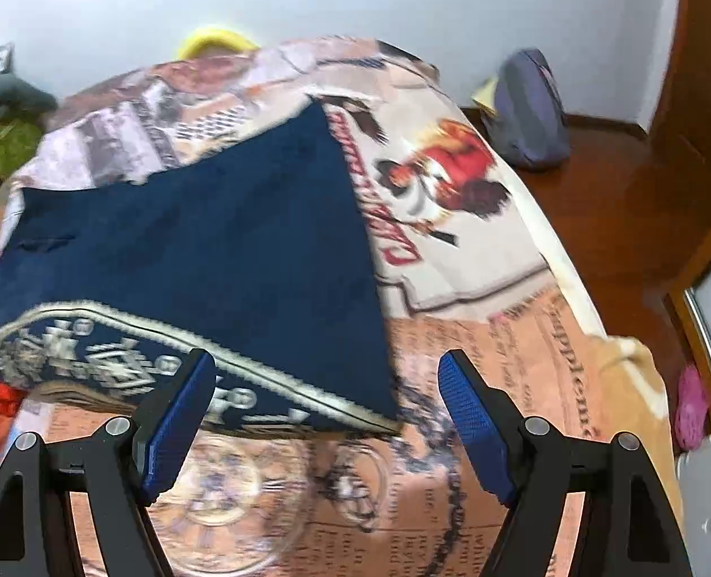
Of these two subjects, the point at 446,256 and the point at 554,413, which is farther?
the point at 446,256

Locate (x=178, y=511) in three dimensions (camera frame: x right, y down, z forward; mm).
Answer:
(-110, 148, 171)

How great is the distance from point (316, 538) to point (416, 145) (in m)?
0.422

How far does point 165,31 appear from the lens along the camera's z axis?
0.911m

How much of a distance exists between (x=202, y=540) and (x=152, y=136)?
21.48 inches

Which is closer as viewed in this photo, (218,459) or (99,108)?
(218,459)

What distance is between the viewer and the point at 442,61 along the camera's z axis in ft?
3.781

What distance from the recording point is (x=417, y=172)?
1.300 feet

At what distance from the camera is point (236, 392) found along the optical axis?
19.5 cm

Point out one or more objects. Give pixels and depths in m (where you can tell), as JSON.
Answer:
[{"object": "navy garment", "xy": [199, 254]}, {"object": "bed", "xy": [410, 519], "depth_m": 0.178}]

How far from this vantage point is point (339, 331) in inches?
8.82

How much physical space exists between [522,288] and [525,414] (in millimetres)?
115

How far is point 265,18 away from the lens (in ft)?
3.137

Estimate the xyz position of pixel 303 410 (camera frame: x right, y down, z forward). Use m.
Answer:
(-0.030, 0.073, 0.196)

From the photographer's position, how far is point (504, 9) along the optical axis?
0.940 m

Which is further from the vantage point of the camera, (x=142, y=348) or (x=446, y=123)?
(x=446, y=123)

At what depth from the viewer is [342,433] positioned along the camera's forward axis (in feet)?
0.697

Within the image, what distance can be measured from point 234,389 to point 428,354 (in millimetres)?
134
